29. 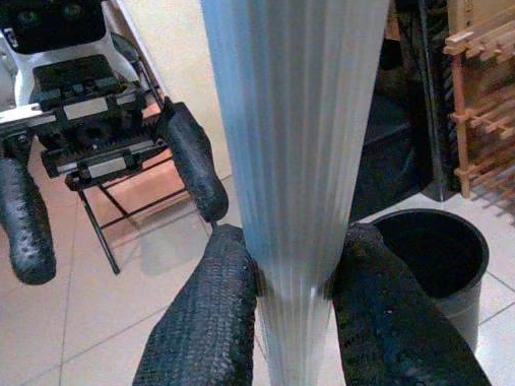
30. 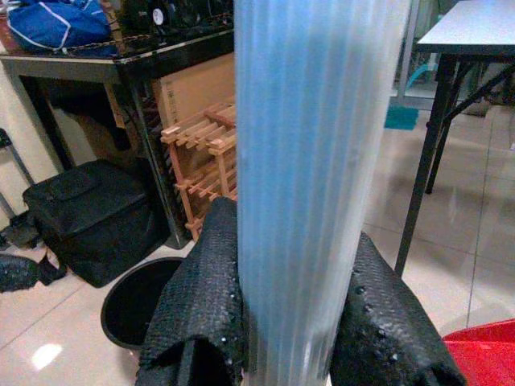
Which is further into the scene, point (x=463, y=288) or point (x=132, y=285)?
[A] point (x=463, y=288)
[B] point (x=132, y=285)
A
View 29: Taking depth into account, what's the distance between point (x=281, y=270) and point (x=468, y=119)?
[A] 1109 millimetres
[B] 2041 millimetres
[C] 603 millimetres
A
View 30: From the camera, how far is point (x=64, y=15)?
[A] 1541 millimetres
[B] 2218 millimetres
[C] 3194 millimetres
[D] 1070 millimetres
D
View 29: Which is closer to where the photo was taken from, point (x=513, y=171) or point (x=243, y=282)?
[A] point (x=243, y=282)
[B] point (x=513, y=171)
A
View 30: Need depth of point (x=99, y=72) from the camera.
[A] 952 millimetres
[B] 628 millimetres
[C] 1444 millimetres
A
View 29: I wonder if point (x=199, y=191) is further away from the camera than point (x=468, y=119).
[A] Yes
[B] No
B
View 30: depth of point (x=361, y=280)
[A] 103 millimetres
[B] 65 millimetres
B
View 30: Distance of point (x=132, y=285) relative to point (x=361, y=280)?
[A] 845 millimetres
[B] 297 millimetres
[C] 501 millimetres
A
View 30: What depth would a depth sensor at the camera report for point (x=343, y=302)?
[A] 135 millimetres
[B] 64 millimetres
B
